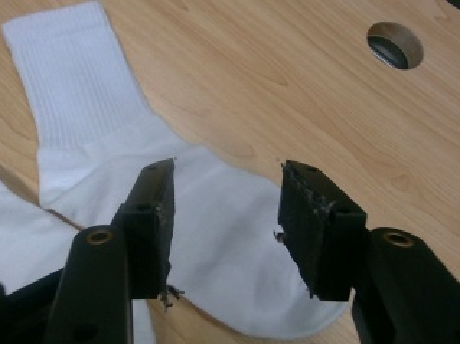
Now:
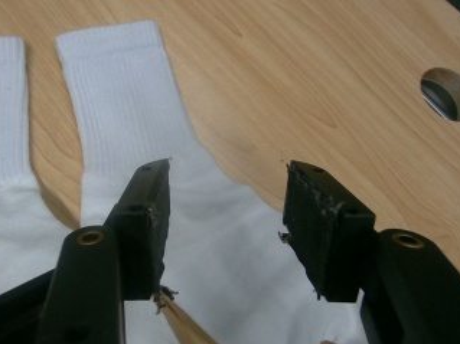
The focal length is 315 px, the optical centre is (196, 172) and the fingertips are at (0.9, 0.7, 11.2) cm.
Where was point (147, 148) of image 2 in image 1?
[101, 120]
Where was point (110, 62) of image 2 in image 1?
[58, 44]
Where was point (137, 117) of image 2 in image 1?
[89, 93]
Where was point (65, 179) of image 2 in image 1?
[22, 158]
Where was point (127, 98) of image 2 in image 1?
[78, 76]
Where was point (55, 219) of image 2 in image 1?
[11, 193]
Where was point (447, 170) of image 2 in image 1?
[400, 115]
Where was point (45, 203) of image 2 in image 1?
[1, 181]
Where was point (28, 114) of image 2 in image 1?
out of view
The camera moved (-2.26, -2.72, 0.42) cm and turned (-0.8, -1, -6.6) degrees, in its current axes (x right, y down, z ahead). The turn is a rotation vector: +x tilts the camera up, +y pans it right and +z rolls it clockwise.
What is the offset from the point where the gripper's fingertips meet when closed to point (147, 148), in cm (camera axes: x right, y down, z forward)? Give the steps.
Same point in image 1: (101, 120)
Lens distortion: small
Corrected for the turn = (101, 120) rotated by (0.8, 1, 6.6) degrees = (114, 106)
Shift in y = 106 - 148 = -42 px
Pixels from centre = 106 - 172 = -66 px
Depth = (focal length × move down - pixels from centre × move ahead) / shift = (315 × (-2.72) - (-66) × 0.42) / (-42) = (-856.8 - (-27.72)) / (-42) = -829.08 / (-42) = 19.7 cm
Right of the camera = (x - centre x) × depth / focal length = (147 - 196) × 19.7 / 315 = -3.1 cm
Down from the camera = (y - centre y) × depth / focal length = (148 - 172) × 19.7 / 315 = -1.5 cm
Offset = (right, down, depth) - fingertips = (-3.1, -1.5, 19.7) - (0.9, 0.7, 11.2) = (-4.0, -2.2, 8.5) cm
Between the fingers? no
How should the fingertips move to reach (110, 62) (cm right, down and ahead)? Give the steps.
Same point in image 1: (58, 44)
Lens distortion: small
Corrected for the turn = (58, 44) rotated by (0.8, 1, 6.6) degrees = (79, 25)
Shift in y = 25 - 62 = -37 px
Pixels from centre = 25 - 172 = -147 px
Depth = (focal length × move down - pixels from centre × move ahead) / shift = (315 × (-2.72) - (-147) × 0.42) / (-37) = (-856.8 - (-61.74)) / (-37) = -795.06 / (-37) = 21.5 cm
Right of the camera ≈ -6.0 cm
Down from the camera ≈ -7.6 cm
Offset = (right, down, depth) - fingertips = (-6.0, -7.6, 21.5) - (0.9, 0.7, 11.2) = (-6.9, -8.3, 10.3) cm
Between the fingers? no
